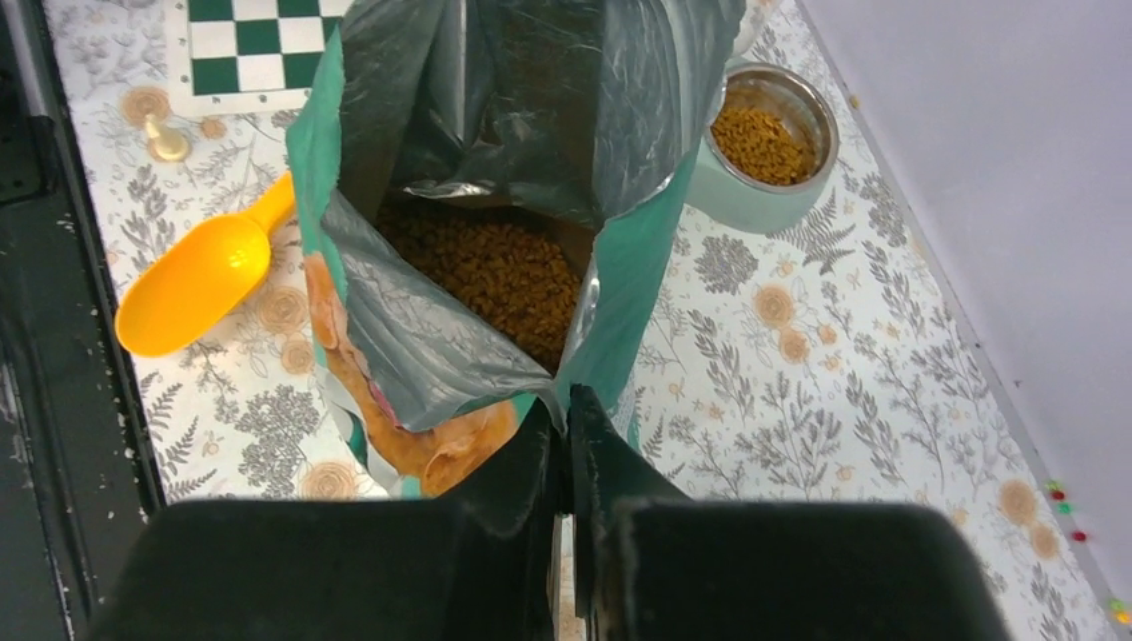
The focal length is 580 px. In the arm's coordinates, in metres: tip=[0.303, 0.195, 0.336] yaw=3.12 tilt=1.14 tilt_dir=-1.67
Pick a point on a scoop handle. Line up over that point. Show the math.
Scoop handle: pixel (268, 210)
Going straight down, the gripper lands at: (503, 453)
Gap right in the image ≈ -0.188 m
Gap up in the image ≈ 0.180 m
Image right, in the arm's axes = (cos(yaw), sin(yaw)) = (cos(3.12), sin(3.12)) = (-1.000, 0.022)
Image up, in the arm's axes = (-sin(yaw), cos(yaw)) = (-0.022, -1.000)
Move = gap right × image right + gap up × image up = -0.188 × (-1.000, 0.022) + 0.180 × (-0.022, -1.000) = (0.184, -0.184) m
Goal = tip + move = (0.303, 0.195) + (0.184, -0.184) = (0.487, 0.011) m
Distance to move = √(0.184² + (-0.184)²) = 0.260 m
Already lined up (within 0.02 m)? 0.260 ≥ 0.02, so no
